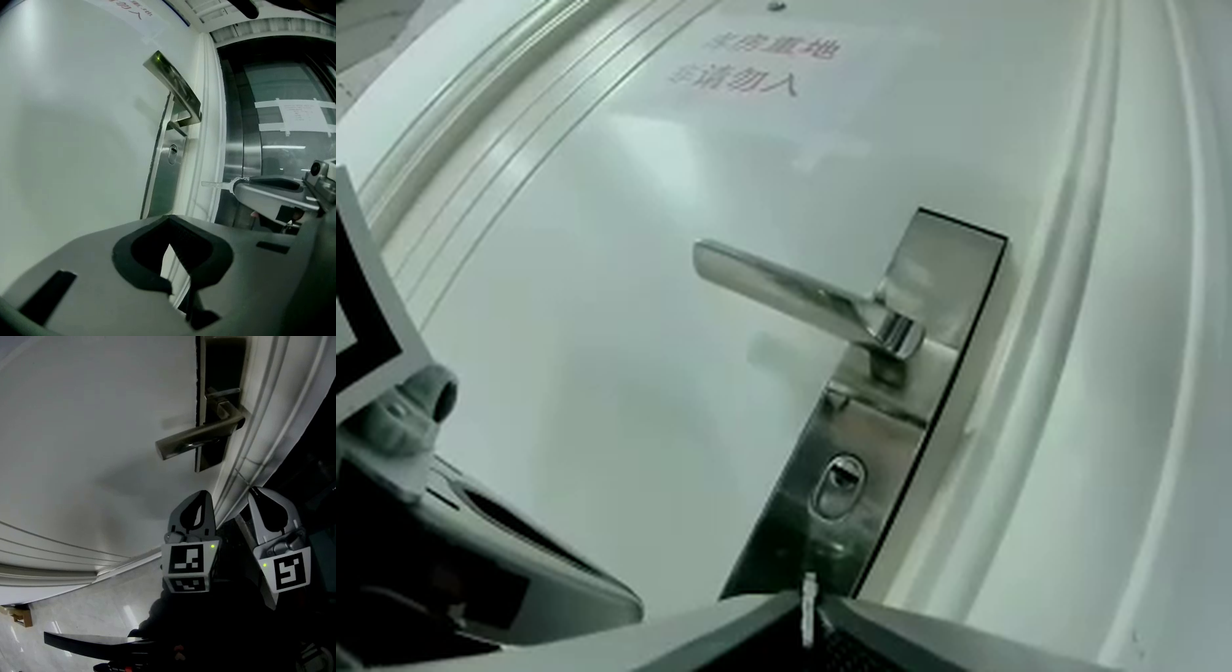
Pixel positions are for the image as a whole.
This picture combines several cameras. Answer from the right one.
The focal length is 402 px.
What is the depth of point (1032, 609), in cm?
16.6
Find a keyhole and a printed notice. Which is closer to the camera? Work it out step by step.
Keyhole: pixel (835, 485), depth ≈ 22.6 cm
Printed notice: pixel (767, 59), depth ≈ 38.0 cm
Compare the depths: 22.6 < 38.0
Answer: keyhole
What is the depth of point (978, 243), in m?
0.27
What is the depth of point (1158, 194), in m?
0.22
